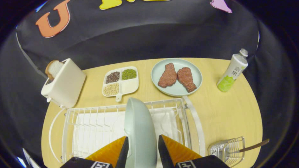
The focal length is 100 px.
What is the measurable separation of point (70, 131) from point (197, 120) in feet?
1.50

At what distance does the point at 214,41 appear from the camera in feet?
1.64

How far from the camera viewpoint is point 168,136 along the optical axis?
260 millimetres

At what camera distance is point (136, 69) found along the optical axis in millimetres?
483

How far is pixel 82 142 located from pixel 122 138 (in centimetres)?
27.8

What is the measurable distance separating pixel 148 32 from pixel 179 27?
17.3 cm

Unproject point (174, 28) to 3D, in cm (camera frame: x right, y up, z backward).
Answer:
(13.9, 35.5, -46.3)

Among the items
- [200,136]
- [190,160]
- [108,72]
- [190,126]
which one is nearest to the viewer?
[190,160]

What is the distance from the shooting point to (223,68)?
0.47 meters

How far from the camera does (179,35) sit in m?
0.50

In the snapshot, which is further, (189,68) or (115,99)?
(189,68)

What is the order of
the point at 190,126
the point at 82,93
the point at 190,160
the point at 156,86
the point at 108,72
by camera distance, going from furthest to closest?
the point at 108,72, the point at 82,93, the point at 156,86, the point at 190,126, the point at 190,160

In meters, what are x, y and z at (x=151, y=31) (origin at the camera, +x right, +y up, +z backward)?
(0.019, 0.330, -0.482)

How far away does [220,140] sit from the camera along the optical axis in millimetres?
220

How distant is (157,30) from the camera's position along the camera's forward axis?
0.48 metres

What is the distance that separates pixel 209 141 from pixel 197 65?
411mm

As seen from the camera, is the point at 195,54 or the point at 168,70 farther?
the point at 195,54

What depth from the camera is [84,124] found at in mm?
300

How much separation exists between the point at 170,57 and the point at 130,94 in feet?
1.34

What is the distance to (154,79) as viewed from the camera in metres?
0.42

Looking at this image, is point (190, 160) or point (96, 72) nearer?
point (190, 160)

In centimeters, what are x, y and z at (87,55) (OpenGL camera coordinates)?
(-39.9, 23.1, -56.2)

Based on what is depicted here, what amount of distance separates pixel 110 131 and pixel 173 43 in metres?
0.59
